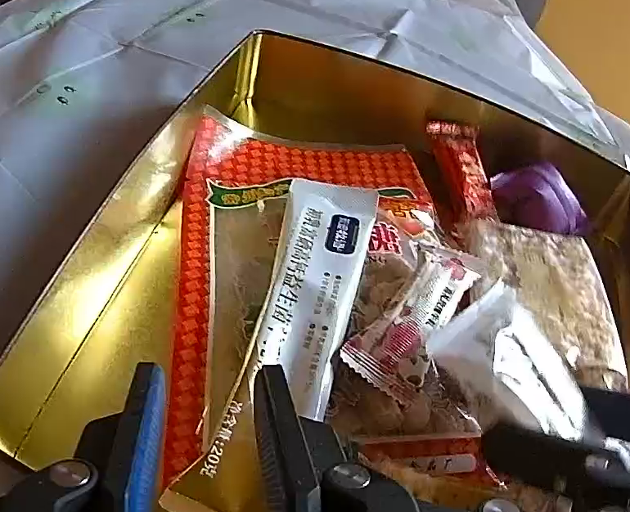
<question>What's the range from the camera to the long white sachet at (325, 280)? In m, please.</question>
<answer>0.204m or so.</answer>
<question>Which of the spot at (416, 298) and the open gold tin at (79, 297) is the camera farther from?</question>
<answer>The more distant is the spot at (416, 298).</answer>
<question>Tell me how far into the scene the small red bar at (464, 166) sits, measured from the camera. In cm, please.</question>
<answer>About 28.9cm.</answer>
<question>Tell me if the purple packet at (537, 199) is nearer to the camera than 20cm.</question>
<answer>No.</answer>
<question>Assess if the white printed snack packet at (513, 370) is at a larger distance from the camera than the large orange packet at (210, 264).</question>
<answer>No.</answer>
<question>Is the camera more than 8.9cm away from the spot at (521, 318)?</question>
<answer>Yes.</answer>
